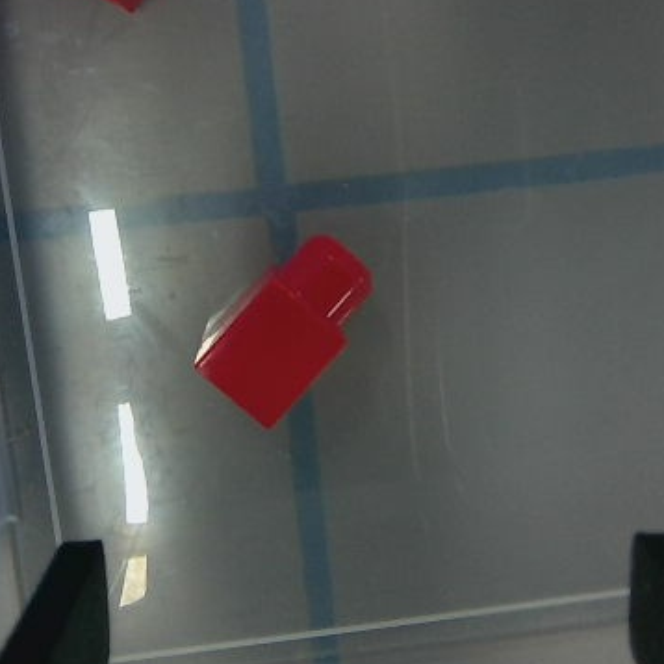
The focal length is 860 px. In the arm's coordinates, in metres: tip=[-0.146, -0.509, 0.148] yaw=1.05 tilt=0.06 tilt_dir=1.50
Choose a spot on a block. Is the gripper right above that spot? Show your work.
Block: pixel (282, 336)
Where the gripper would land: (314, 377)
Offset right in the picture: about -0.012 m
Offset up in the picture: about 0.022 m
Picture right, in the arm's axes = (cos(yaw), sin(yaw)) = (cos(1.05), sin(1.05)) = (0.498, 0.867)
Picture up, in the arm's axes = (-sin(yaw), cos(yaw)) = (-0.867, 0.498)
Move = offset right * picture right + offset up * picture up = -0.012 * (0.498, 0.867) + 0.022 * (-0.867, 0.498) = (-0.025, 0.001) m
Target = tip + move = (-0.146, -0.509) + (-0.025, 0.001) = (-0.171, -0.508) m
Length of the move = sqrt((-0.025)^2 + 0.001^2) = 0.025 m
Lined up (within 0.02 m)? 0.025 >= 0.02, so no
